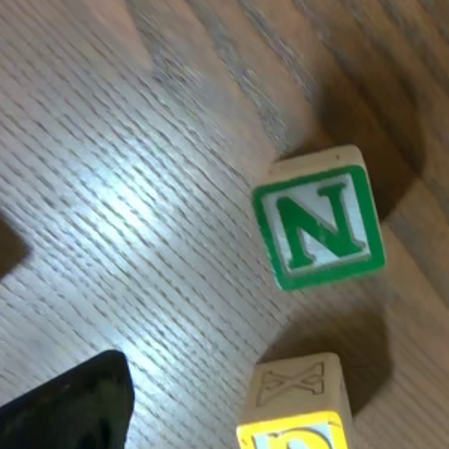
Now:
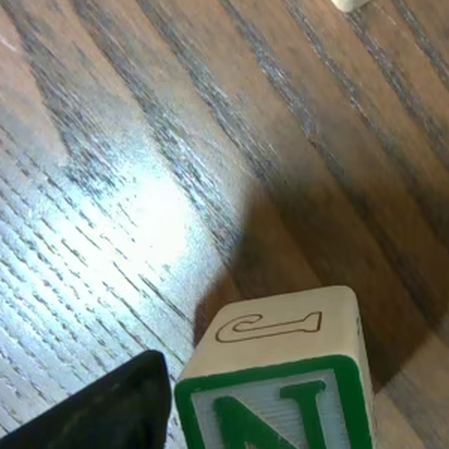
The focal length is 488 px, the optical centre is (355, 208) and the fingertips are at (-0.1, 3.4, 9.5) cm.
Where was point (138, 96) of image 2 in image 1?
[200, 17]
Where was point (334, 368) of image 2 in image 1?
[350, 173]
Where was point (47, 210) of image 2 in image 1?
[140, 103]
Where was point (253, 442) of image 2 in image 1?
[302, 227]
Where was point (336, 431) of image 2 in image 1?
[354, 217]
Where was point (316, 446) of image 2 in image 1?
[342, 228]
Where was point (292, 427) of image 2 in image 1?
[326, 215]
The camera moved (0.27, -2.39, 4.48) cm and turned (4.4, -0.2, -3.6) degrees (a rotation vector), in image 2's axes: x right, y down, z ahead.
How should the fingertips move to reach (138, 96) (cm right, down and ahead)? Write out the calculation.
Match in image 1: (200, 17)
Lens distortion: small
Without the rotation = (200, 17) rotated by (-4.4, 0.2, 3.6) degrees = (217, 50)
Shift in x = 217 - 138 = 79 px
Pixels from centre = 217 - 355 = -138 px
Depth = (focal length · move right - pixels from centre · move ahead) / shift = (488 · 0.27 - (-138) · 4.48) / 79 = (131.76 - (-618.24)) / 79 = 750 / 79 = 9.5 cm
Right of the camera = (x - centre x) · depth / focal length = (138 - 355) · 9.5 / 488 = -4.2 cm
Down from the camera = (y - centre y) · depth / focal length = (96 - 208) · 9.5 / 488 = -2.2 cm
Offset = (right, down, depth) - fingertips = (-4.2, -2.2, 9.5) - (-0.1, 3.4, 9.5) = (-4.1, -5.6, 0.0) cm
Is that point where the fingertips would close? no
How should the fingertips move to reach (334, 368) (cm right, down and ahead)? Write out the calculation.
Match in image 1: (350, 173)
Lens distortion: small
Without the rotation = (350, 173) rotated by (-4.4, 0.2, 3.6) degrees = (353, 210)
Shift in y = 210 - 368 = -158 px
Pixels from centre = 210 - 208 = 2 px
Depth = (focal length · move down - pixels from centre · move ahead) / shift = (488 · (-2.39) - 2 · 4.48) / (-158) = (-1166.32 - 8.96) / (-158) = -1175.28 / (-158) = 7.4 cm
Right of the camera = (x - centre x) · depth / focal length = (334 - 355) · 7.4 / 488 = -0.3 cm
Down from the camera = (y - centre y) · depth / focal length = (368 - 208) · 7.4 / 488 = 2.4 cm
Offset = (right, down, depth) - fingertips = (-0.3, 2.4, 7.4) - (-0.1, 3.4, 9.5) = (-0.2, -1.0, -2.1) cm
Is that point where the fingertips would close? maybe
